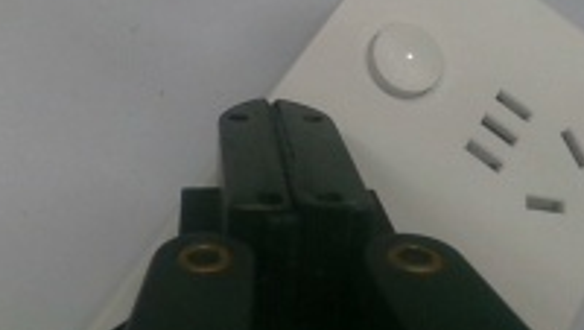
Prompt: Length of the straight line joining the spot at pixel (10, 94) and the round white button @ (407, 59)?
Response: around 8.4 centimeters

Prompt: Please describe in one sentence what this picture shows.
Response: A closed black gripper is positioned above a white power strip with a round button and socket slots, which rests on a plain, pale surface.

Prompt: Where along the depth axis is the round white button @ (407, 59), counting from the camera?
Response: around 12.5 centimeters

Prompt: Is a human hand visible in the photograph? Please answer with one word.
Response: No

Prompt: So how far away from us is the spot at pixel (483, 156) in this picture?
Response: around 12.8 centimeters

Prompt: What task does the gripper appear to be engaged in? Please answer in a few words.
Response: Approaching a power strip

